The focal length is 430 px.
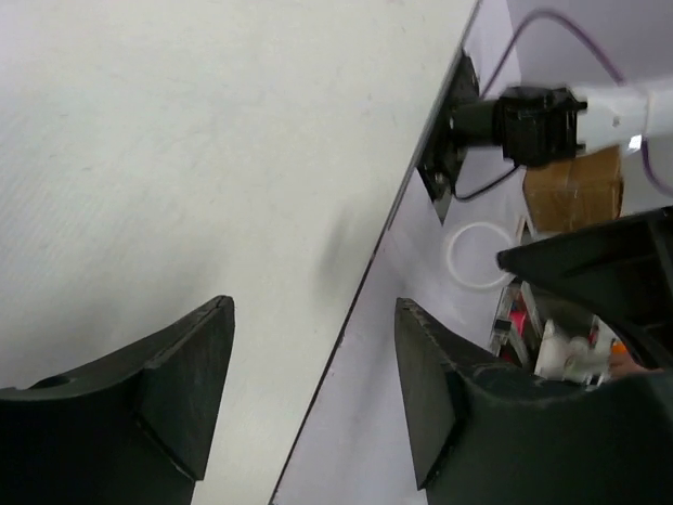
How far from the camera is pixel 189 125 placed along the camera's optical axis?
26.1 centimetres

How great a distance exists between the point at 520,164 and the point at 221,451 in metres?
0.432

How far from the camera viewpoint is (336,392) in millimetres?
420

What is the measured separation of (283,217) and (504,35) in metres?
0.589

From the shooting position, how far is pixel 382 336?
0.484 meters

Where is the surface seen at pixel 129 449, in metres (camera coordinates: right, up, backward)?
(-0.037, -0.035, -0.073)

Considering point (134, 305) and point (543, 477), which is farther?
point (134, 305)

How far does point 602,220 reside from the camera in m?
0.904

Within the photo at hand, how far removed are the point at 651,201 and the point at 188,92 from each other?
106.5 cm

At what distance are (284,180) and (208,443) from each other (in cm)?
24.0

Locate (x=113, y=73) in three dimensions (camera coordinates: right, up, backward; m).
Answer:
(-0.118, 0.095, -0.221)

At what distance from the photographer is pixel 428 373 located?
0.099 m

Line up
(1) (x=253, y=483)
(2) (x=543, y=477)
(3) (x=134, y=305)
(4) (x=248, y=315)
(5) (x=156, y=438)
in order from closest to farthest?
(2) (x=543, y=477), (5) (x=156, y=438), (3) (x=134, y=305), (4) (x=248, y=315), (1) (x=253, y=483)

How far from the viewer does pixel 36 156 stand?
7.77 inches

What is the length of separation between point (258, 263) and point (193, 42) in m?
0.153

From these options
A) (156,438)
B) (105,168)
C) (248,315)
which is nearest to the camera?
(156,438)

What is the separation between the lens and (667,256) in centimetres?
22.9

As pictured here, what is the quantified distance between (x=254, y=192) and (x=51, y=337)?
15.7cm

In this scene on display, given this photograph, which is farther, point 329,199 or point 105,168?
point 329,199

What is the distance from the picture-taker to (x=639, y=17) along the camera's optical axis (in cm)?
65.0

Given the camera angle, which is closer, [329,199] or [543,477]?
[543,477]

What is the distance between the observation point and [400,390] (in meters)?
0.539

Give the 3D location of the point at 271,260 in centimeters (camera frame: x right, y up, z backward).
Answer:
(-5.1, -0.6, -33.2)
